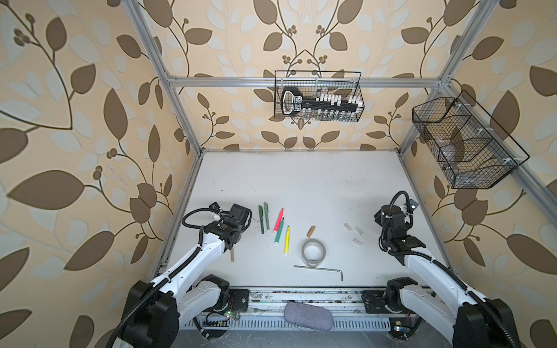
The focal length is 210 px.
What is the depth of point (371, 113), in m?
1.061
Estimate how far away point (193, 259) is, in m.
0.494
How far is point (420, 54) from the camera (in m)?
0.855
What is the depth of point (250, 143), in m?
1.230
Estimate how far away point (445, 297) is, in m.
0.477
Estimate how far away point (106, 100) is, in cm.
64.6
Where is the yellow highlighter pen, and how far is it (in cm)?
(287, 240), 89.0 cm
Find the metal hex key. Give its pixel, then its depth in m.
(321, 268), 0.823 m
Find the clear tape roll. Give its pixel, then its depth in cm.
(314, 252), 86.3 cm
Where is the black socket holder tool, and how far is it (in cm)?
(293, 103), 85.2 cm
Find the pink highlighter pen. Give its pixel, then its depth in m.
(276, 227), 0.924 m
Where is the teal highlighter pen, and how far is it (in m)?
(281, 224), 0.938 m
